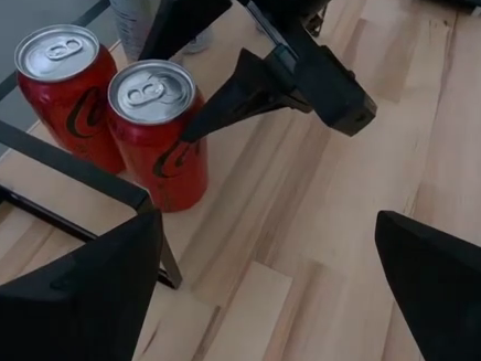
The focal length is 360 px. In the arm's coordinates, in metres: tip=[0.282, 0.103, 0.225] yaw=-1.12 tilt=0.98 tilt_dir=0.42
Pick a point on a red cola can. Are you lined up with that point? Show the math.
Red cola can: at (157, 102)
Spot straight below the gripper: (245, 355)
Offset right in the picture: about -0.062 m
Offset up in the picture: about 0.111 m
Picture right, in the arm's axes = (cos(yaw), sin(yaw)) = (cos(-1.12), sin(-1.12)) = (0.436, -0.900)
Picture up, in the arm's axes = (-sin(yaw), cos(yaw)) = (0.900, 0.436)
Move = offset right * picture right + offset up * picture up = -0.062 * (0.436, -0.900) + 0.111 * (0.900, 0.436) = (0.073, 0.104) m
New position = tip + move = (0.282, 0.103) + (0.073, 0.104) = (0.355, 0.207) m
Length of the move = sqrt(0.073^2 + 0.104^2) = 0.127 m
Lined up (within 0.02 m)? 0.127 >= 0.02, so no
